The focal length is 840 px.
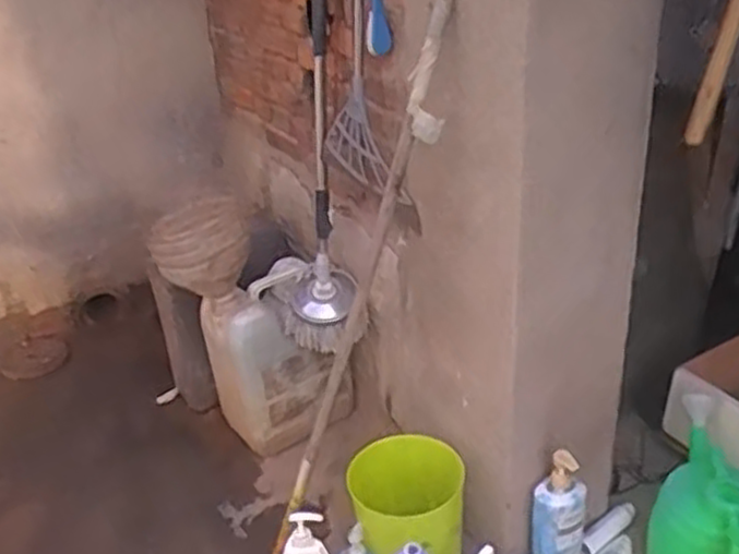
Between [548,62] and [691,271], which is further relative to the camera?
[691,271]

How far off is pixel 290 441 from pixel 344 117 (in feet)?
2.64

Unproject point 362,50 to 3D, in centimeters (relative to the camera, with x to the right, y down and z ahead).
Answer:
(-1.3, -43.8, 161.6)

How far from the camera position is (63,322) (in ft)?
8.69

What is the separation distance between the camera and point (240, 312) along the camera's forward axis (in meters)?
1.96

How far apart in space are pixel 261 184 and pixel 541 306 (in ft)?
3.86

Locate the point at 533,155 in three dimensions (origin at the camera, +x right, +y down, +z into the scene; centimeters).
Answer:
(24.8, -18.5, 126.9)

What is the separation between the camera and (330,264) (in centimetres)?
188.0

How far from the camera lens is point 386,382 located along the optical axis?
192.0cm

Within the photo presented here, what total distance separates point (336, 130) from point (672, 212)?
0.75m

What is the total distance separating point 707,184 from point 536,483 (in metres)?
0.74

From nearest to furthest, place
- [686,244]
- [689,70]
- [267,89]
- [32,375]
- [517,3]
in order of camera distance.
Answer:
[517,3] < [689,70] < [686,244] < [267,89] < [32,375]

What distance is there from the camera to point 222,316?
197.0cm

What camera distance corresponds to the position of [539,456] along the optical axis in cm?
155.1

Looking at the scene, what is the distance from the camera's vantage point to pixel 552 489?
153.4 centimetres

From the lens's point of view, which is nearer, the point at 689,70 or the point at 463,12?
the point at 463,12

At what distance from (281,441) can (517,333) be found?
0.83 metres

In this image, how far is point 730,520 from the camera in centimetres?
146.0

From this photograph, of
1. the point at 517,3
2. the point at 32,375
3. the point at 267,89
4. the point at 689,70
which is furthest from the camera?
the point at 32,375

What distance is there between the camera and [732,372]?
2.02 meters

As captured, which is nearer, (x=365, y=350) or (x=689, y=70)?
(x=689, y=70)

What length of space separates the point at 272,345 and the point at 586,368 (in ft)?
2.46

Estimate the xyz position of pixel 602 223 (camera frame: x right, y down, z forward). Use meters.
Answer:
(0.381, -0.089, 1.372)
